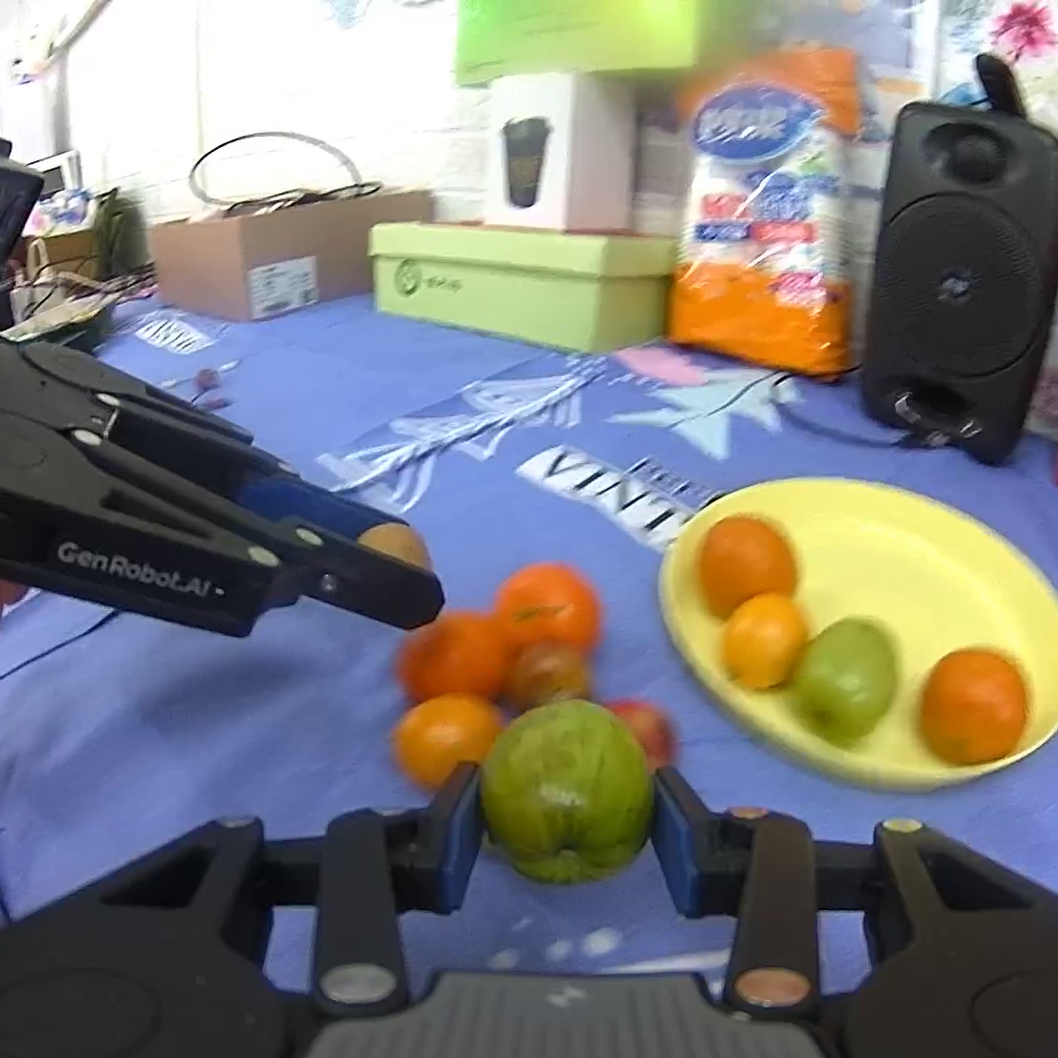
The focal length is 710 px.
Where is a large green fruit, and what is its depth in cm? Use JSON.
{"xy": [567, 788], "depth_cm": 11.7}
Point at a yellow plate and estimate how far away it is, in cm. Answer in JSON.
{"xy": [917, 550], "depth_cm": 32.4}
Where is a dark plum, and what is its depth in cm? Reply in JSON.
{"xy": [551, 674], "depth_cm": 23.1}
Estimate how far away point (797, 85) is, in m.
0.410
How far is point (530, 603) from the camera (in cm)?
25.4
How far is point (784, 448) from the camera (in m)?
0.407
